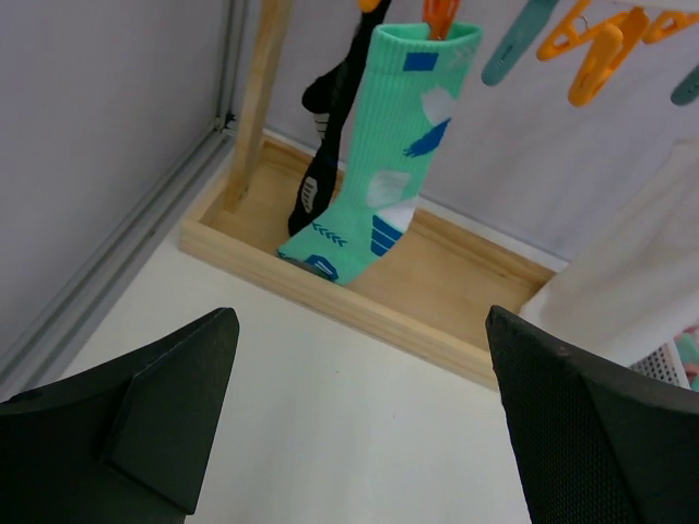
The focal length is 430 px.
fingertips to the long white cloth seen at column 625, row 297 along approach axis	0.20 meters
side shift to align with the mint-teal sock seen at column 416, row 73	Right 0.04 meters
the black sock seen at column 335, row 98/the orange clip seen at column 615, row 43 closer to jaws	The orange clip
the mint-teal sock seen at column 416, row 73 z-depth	0.31 meters
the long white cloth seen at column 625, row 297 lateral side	Right
